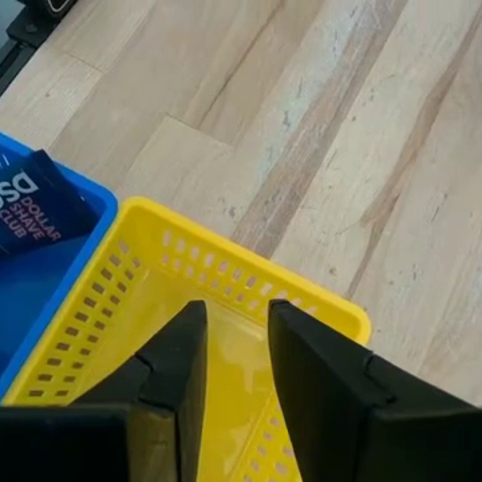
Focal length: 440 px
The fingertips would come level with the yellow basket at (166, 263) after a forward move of 10.6 cm.
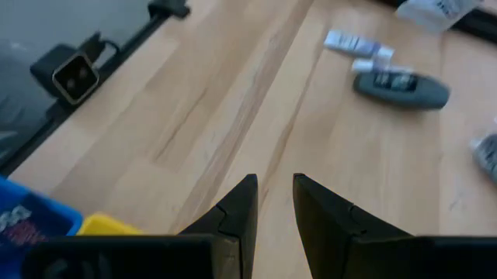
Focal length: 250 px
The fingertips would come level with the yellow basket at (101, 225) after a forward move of 4.9 cm.
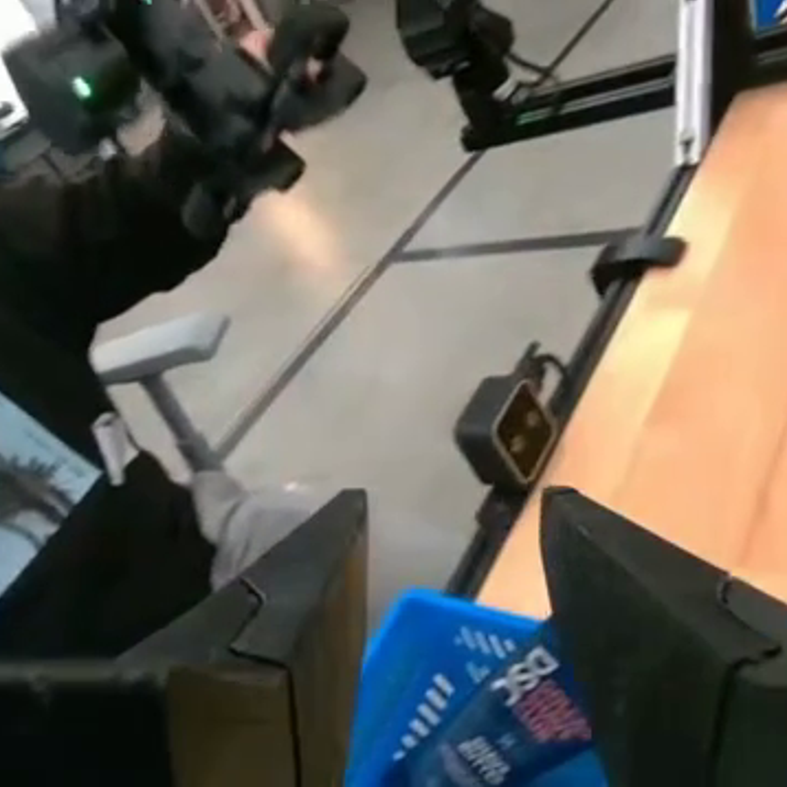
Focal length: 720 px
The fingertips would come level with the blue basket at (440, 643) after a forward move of 14.7 cm.
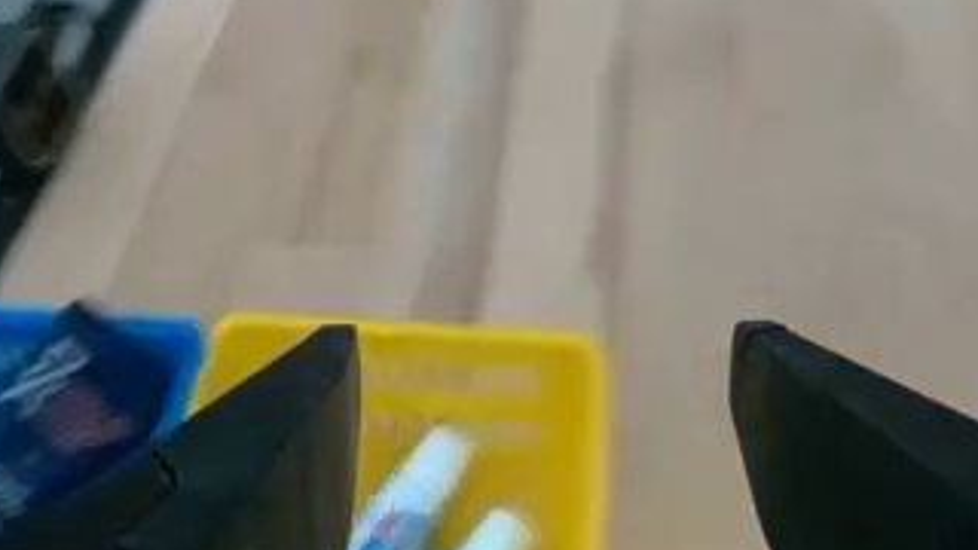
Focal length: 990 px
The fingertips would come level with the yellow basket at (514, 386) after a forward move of 15.1 cm.
